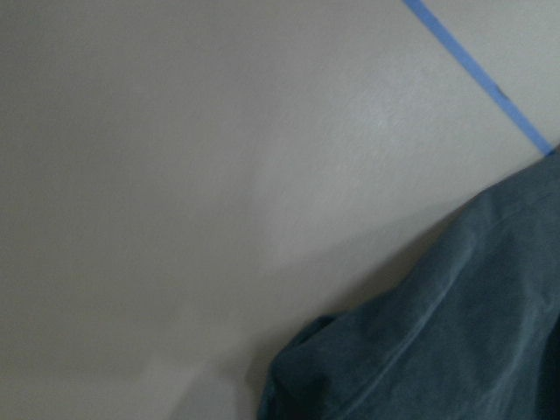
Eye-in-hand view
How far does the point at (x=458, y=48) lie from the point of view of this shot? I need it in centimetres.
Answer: 24.1 cm.
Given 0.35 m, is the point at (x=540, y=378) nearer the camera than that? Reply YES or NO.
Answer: YES.
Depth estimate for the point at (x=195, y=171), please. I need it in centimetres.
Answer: 17.6 cm.
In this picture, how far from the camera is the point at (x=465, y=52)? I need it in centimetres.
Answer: 24.3 cm.
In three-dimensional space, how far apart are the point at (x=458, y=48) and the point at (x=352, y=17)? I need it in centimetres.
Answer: 7.4 cm.
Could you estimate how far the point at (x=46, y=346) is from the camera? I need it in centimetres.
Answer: 15.2 cm.
